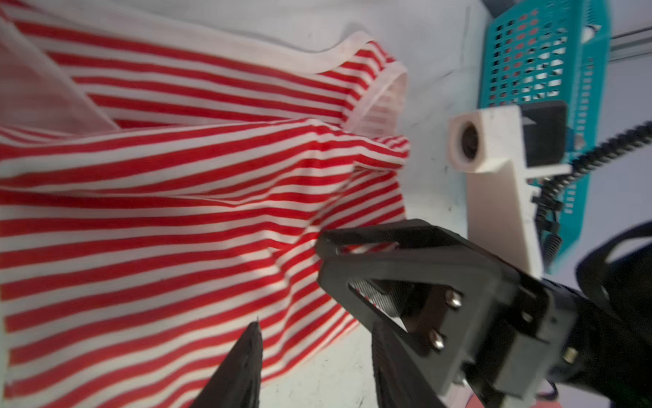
Tell me by how much the spot at (452,28) is farther from the camera than the spot at (88,57).
[A] 195 mm
[B] 25 mm
[C] 98 mm
[D] 50 mm
=> [A] 195 mm
From where this photo was taken, how far away is the spot at (459,282)?
[A] 256 mm
[B] 111 mm
[C] 169 mm
=> [B] 111 mm
Find the distance between the spot at (42,120) and the camera.
[A] 33 mm
[B] 58 mm
[C] 101 mm
[D] 177 mm
=> [C] 101 mm
what depth is the spot at (250,353) at
[A] 76 mm
[B] 39 mm
[C] 20 mm
[D] 11 mm
=> [A] 76 mm
For the spot at (75,64) and the spot at (596,125), which is farther from the camera?
[A] the spot at (75,64)
[B] the spot at (596,125)
=> [B] the spot at (596,125)
Please determine how far apart the spot at (250,353) and the spot at (459,282) are.
[A] 58 mm
[B] 90 mm
[C] 37 mm
[D] 141 mm
=> [B] 90 mm
